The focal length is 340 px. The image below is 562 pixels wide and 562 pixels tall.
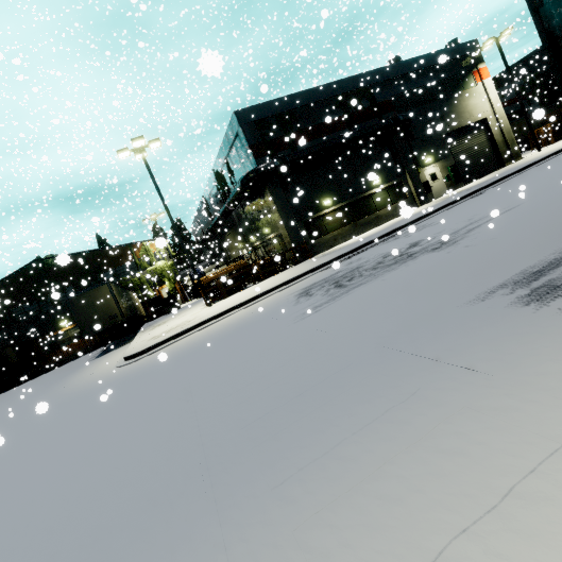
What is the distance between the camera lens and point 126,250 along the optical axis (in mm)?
35660

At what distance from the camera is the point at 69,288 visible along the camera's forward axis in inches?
1337

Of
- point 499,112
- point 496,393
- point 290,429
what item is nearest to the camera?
point 496,393

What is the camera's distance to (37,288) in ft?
108

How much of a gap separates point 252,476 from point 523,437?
2434 millimetres

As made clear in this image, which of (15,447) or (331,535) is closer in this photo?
(331,535)

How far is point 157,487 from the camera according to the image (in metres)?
4.12

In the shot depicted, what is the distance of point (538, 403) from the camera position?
2.96m

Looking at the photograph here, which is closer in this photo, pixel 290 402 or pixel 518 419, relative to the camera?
pixel 518 419

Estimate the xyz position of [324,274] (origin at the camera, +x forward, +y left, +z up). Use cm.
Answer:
(1488, -186, 32)

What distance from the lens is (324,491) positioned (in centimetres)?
299

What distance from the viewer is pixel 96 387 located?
469 inches

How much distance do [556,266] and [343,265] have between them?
9834 mm

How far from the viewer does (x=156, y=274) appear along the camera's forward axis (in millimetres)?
36418

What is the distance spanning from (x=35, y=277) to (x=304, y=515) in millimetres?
38873

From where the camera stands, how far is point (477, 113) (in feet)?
94.4

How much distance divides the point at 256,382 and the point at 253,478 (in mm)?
2489

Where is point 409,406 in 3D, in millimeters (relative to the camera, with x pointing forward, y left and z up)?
(3637, -1317, -1281)

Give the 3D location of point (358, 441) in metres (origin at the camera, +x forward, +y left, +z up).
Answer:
(3.42, -0.74, -1.55)

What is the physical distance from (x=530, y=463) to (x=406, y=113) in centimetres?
2918

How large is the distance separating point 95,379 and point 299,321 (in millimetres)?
9612

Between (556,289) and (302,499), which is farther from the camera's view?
(556,289)

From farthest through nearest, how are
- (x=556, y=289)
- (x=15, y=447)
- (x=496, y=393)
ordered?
(x=15, y=447) → (x=556, y=289) → (x=496, y=393)
